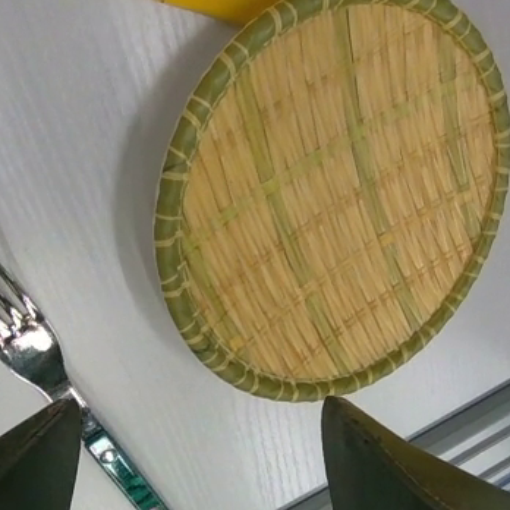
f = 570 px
Prompt: The fork @ (32, 352) is on the left or the right of the end effector?
Response: Left

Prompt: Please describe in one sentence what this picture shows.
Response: The picture shows a round woven tray with a green rim beside a metal fork with a green handle, with dark gripper fingers at the lower edge and part of a yellow object at the top.

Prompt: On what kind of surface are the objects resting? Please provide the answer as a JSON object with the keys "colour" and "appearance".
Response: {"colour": "light grey", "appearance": "flat with a faint wood-grain pattern"}

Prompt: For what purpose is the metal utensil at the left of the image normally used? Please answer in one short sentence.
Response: It is normally used for picking up and eating food.

Prompt: With respect to the gripper, is the plate @ (334, 192) located on the left or on the right?
Response: Right

Prompt: how far ahead along the gripper direction is the plate @ (334, 192)
Response: 13 centimeters

